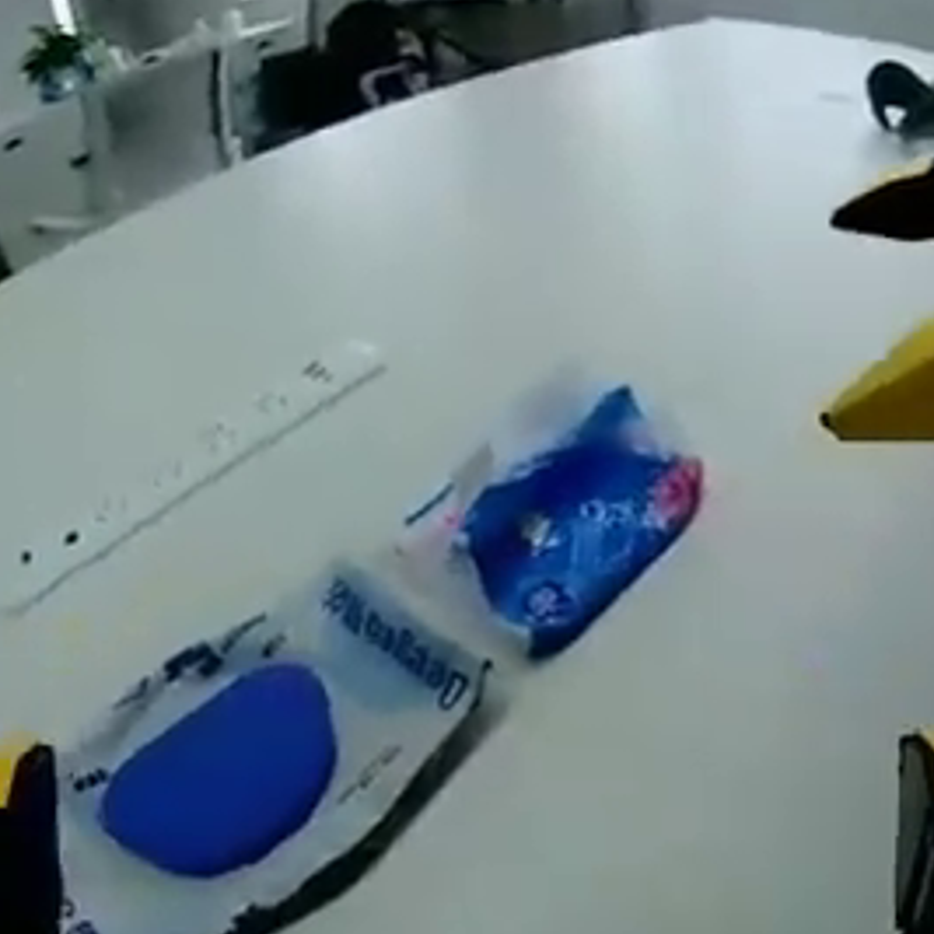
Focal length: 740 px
one word, left or right: which side of the white power strip is the blue crinkled pack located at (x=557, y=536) on in the picture?
Right
Camera-relative depth: does the white power strip move closer or farther to get to the blue crinkled pack?
Closer
Consider the blue disc. Is the blue crinkled pack to its right or its left in the image?
Right
Measured from the white power strip, is the blue disc up or down in the camera frame?
Down
